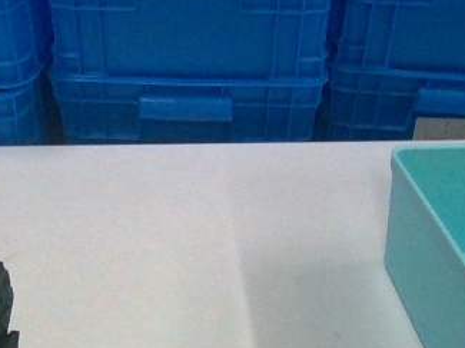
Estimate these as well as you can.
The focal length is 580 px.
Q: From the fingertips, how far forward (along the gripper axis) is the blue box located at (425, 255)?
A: 202 millimetres.
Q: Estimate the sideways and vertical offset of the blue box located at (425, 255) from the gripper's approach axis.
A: Right 133 millimetres, down 180 millimetres.
